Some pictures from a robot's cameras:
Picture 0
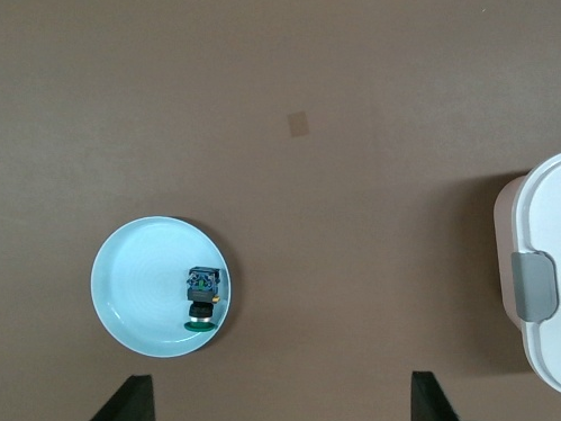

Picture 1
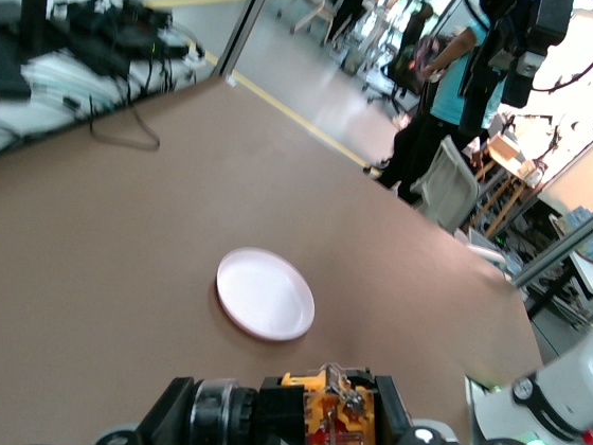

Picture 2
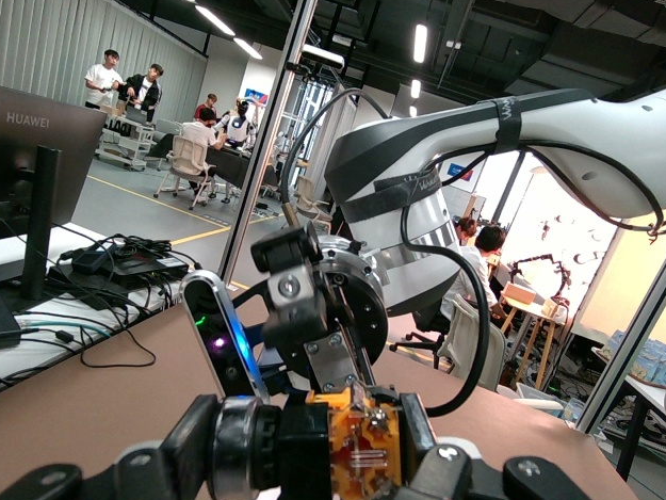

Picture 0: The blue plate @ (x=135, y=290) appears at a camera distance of 59.4 centimeters.
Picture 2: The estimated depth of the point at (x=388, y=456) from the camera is 13.3 centimeters.
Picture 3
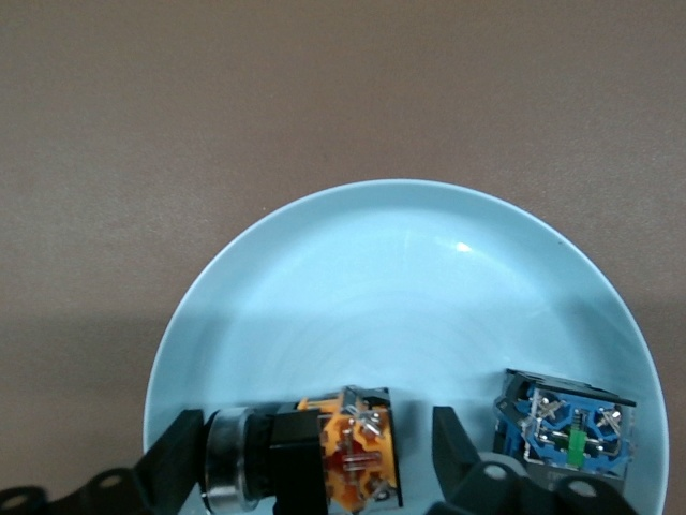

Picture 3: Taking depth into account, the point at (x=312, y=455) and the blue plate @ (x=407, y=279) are 7.2 centimeters apart.
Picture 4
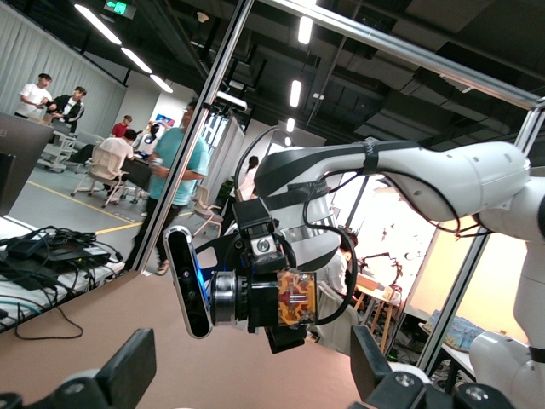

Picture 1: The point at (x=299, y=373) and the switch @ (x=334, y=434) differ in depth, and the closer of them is the switch @ (x=334, y=434).
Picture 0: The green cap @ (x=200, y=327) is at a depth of 55.3 centimeters.
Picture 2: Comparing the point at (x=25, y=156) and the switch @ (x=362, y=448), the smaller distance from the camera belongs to the switch @ (x=362, y=448).
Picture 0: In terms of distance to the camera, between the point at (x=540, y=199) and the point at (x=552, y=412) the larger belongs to the point at (x=552, y=412).
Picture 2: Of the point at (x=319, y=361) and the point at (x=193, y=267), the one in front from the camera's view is the point at (x=319, y=361).
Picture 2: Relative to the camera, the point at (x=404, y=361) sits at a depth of 129.2 centimeters.
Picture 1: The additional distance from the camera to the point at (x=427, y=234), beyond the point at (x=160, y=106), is 29.1 centimeters.
